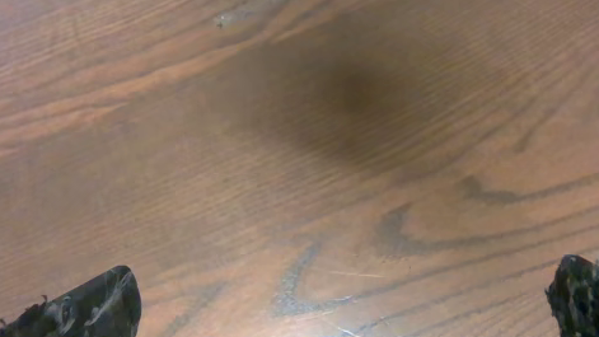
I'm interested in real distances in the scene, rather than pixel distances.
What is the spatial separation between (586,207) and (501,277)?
88 millimetres

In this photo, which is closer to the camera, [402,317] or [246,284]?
[402,317]

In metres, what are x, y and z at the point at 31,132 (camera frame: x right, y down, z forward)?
(-0.241, -0.032, 0.390)

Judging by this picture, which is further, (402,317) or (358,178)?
(358,178)

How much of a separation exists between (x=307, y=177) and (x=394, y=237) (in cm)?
8.5

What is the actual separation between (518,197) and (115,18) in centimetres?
39.9

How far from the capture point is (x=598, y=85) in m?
0.322

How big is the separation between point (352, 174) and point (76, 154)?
243 mm

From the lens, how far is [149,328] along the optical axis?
332 mm

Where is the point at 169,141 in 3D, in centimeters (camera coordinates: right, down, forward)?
(-11.1, -2.3, 36.7)

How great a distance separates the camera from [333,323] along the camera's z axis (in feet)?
1.023

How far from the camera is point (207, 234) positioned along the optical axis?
343mm

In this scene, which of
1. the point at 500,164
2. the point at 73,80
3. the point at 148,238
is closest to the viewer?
the point at 500,164

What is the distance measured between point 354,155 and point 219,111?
12.5 cm

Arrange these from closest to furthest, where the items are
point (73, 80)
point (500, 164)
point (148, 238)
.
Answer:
1. point (500, 164)
2. point (148, 238)
3. point (73, 80)

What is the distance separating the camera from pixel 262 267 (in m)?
0.330

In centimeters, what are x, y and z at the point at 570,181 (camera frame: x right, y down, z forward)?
(21.4, 1.0, 30.8)

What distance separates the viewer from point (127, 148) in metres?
0.372

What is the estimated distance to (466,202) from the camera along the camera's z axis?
317 millimetres

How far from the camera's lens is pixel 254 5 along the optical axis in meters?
0.388

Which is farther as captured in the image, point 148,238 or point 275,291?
point 148,238

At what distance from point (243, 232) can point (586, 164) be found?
280 mm

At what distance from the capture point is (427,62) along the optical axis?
13.73 inches
